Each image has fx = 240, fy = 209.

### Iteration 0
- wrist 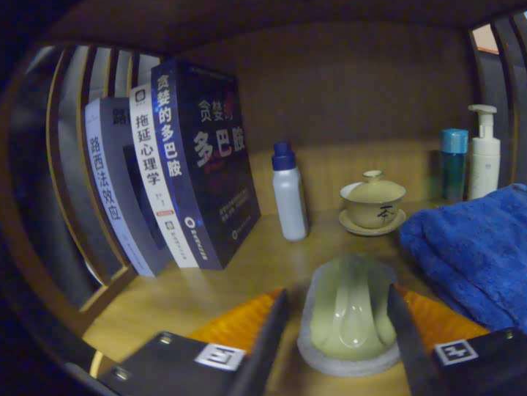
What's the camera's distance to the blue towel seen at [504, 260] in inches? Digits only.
3.6
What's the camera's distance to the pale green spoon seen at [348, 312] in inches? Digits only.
4.4
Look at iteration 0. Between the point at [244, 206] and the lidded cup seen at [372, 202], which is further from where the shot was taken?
point at [244, 206]
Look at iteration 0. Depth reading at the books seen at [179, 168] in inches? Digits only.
9.4

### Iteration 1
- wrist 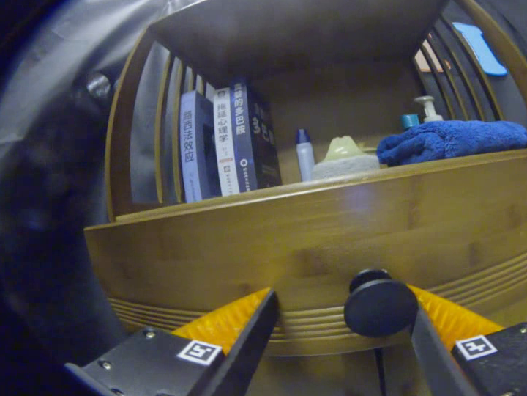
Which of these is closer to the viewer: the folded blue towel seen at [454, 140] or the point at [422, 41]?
folded blue towel seen at [454, 140]
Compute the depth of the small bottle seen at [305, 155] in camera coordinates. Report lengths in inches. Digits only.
17.4
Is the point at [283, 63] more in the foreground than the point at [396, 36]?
no
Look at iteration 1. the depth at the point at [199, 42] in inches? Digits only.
15.1
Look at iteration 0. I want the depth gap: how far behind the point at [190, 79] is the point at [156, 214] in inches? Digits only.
1.5

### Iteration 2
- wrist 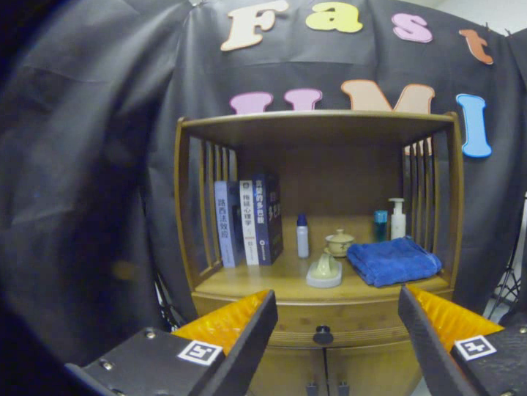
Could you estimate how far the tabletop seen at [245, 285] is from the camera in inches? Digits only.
19.6
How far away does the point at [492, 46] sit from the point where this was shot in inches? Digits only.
20.7
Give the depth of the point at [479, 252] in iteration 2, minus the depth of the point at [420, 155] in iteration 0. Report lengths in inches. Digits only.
13.0
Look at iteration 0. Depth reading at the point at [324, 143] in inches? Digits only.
13.9
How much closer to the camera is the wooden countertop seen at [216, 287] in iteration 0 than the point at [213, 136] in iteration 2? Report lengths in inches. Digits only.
12.1
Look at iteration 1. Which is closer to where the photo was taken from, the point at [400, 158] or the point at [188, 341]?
point at [188, 341]
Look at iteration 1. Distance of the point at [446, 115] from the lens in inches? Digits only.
14.5
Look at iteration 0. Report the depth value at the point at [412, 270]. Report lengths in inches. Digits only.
7.4
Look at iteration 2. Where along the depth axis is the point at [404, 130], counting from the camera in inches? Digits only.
17.6
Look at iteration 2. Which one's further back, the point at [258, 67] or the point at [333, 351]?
point at [258, 67]
